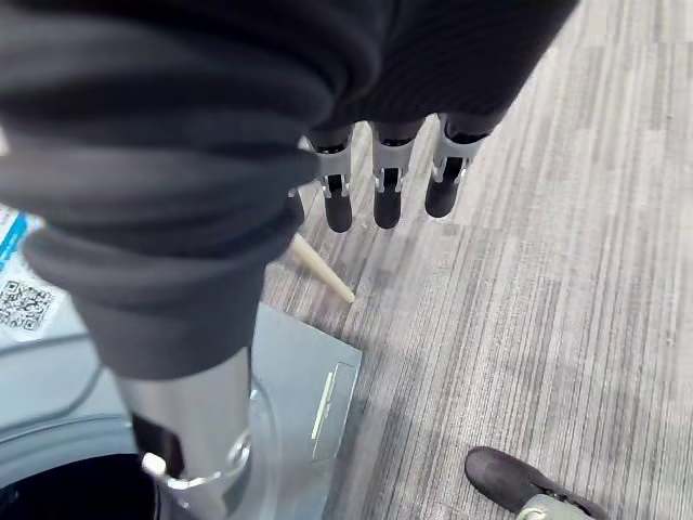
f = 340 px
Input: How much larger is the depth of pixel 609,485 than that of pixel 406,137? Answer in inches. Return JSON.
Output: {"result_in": 12.6}
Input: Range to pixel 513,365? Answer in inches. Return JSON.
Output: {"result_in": 21.6}
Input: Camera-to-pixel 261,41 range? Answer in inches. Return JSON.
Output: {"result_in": 1.8}
